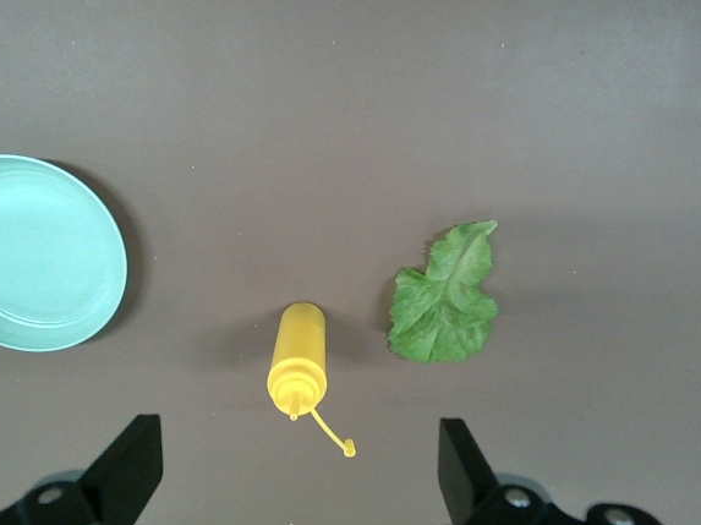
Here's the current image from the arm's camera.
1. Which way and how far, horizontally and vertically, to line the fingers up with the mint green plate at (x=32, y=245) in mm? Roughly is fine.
left 292 / up 35
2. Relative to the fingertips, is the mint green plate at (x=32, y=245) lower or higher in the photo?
higher
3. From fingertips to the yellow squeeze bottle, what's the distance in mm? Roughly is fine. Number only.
206
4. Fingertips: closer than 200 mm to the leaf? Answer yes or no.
no
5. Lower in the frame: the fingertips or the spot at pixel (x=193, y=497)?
the spot at pixel (x=193, y=497)
